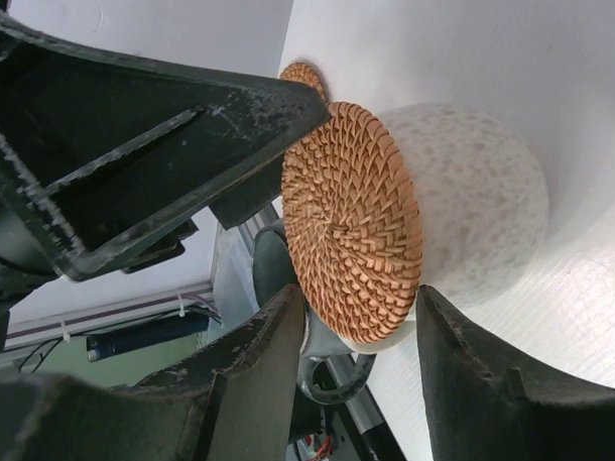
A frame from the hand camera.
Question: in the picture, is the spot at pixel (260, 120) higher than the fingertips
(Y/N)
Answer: Y.

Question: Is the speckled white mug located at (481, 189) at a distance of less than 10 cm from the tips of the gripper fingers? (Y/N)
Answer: Y

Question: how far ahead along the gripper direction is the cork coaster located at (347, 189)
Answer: 0.037 m.

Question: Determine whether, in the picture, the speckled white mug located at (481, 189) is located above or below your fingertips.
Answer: Above.

